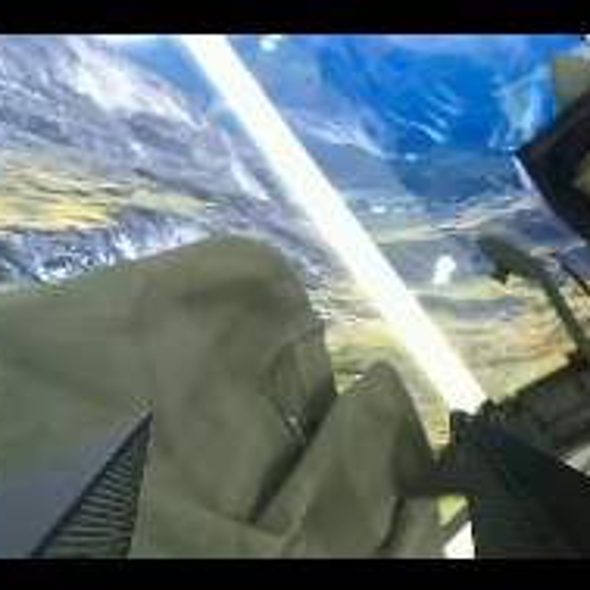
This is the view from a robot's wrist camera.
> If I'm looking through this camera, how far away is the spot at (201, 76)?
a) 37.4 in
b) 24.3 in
b) 24.3 in
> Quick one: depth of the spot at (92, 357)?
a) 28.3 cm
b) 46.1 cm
b) 46.1 cm
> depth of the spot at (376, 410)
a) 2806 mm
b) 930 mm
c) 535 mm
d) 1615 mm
c) 535 mm
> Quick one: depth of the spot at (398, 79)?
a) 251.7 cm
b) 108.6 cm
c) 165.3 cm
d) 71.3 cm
d) 71.3 cm
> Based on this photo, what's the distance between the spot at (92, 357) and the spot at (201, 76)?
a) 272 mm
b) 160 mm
a) 272 mm
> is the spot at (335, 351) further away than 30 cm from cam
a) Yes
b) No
a) Yes
